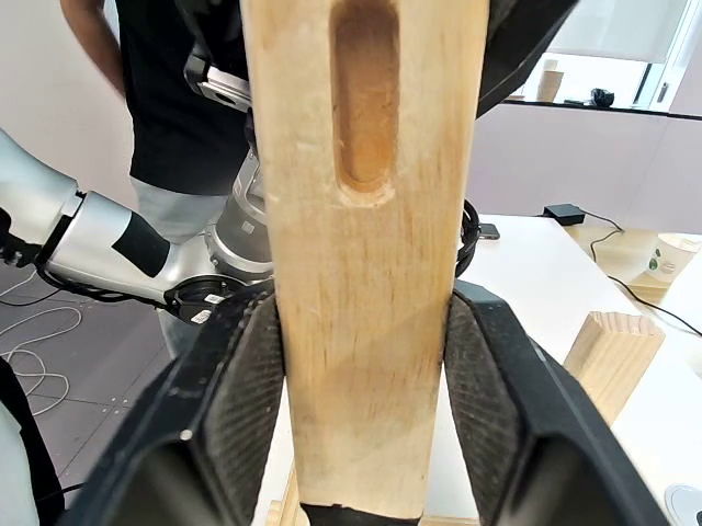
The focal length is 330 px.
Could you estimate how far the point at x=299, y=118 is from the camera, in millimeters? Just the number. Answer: 66
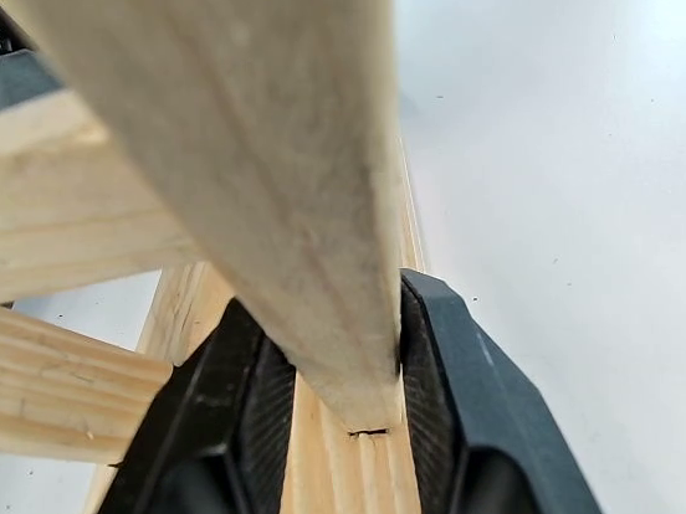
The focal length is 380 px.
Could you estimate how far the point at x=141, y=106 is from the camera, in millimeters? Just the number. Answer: 39
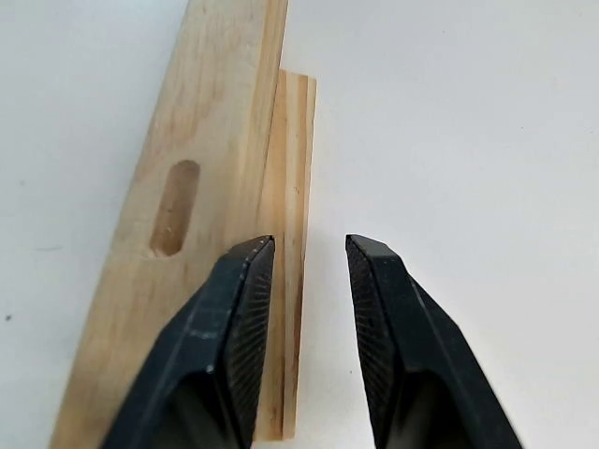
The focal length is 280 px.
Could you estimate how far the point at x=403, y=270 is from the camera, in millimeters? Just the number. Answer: 70
